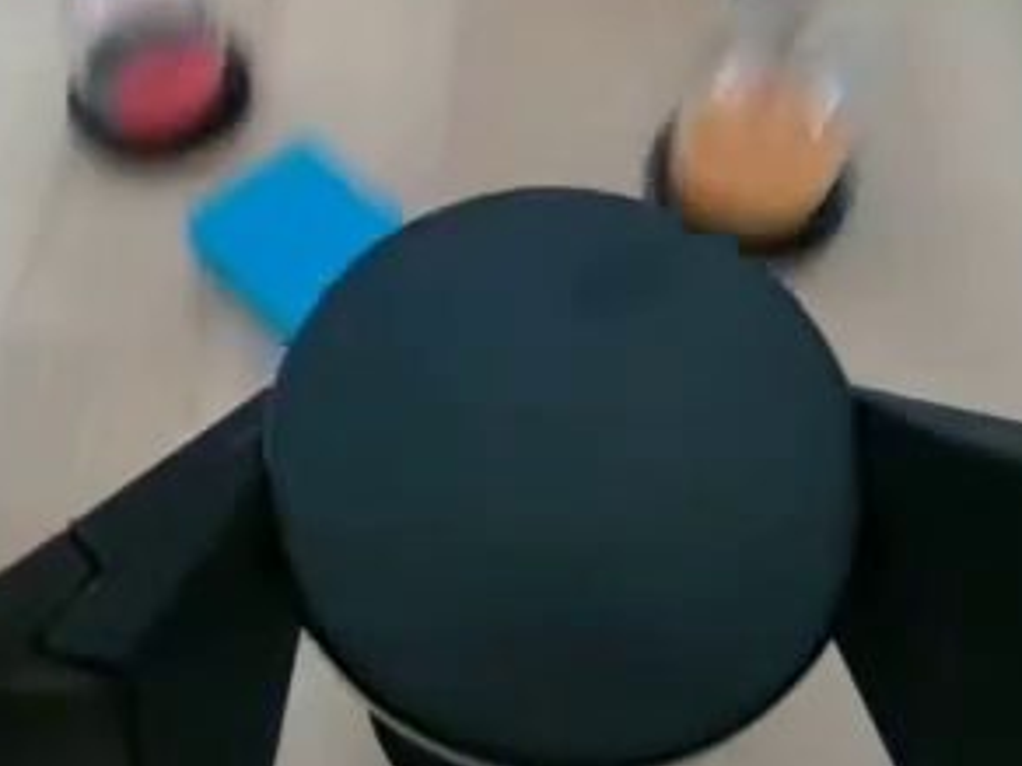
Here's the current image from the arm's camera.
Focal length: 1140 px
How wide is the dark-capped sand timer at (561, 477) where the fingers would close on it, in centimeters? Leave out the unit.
4.6
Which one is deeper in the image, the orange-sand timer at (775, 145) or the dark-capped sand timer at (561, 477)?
orange-sand timer
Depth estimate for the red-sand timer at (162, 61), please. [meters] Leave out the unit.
0.279
